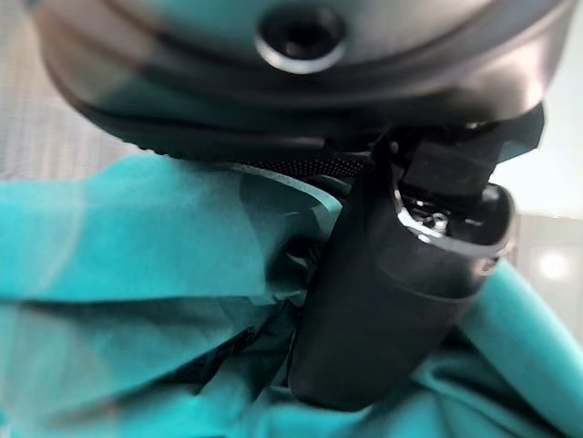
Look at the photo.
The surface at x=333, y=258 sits 73 mm from the camera.
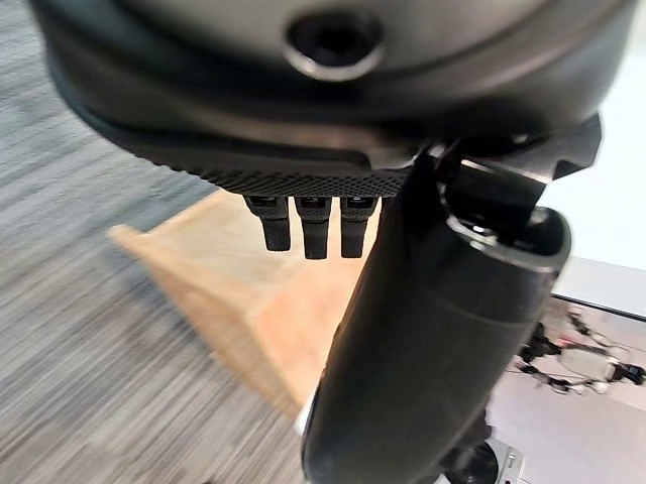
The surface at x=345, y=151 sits 61 mm from the camera.
